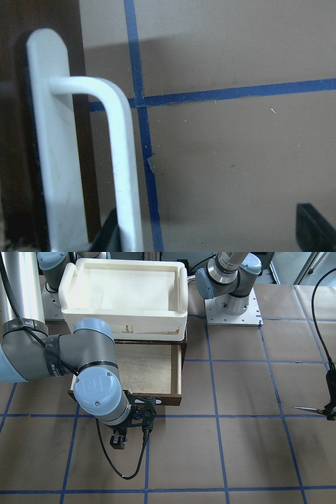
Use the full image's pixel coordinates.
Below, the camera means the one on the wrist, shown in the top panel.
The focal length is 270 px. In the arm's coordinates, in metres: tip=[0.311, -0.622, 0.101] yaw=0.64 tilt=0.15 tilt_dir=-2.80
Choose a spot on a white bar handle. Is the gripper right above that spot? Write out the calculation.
White bar handle: pixel (125, 164)
Going straight down, the gripper lands at: (219, 166)
Gap right in the picture ≈ -0.035 m
Gap up in the picture ≈ 0.037 m
Picture right, in the arm's axes = (cos(yaw), sin(yaw)) = (cos(0.64), sin(0.64)) = (0.802, 0.597)
Picture up, in the arm's axes = (-sin(yaw), cos(yaw)) = (-0.597, 0.802)
Move = gap right × picture right + gap up × picture up = -0.035 × (0.802, 0.597) + 0.037 × (-0.597, 0.802) = (-0.050, 0.009) m
New position = tip + move = (0.311, -0.622) + (-0.050, 0.009) = (0.261, -0.613) m
Distance to move = √((-0.050)² + 0.009²) = 0.051 m
Lined up (within 0.02 m)? 0.051 ≥ 0.02, so no
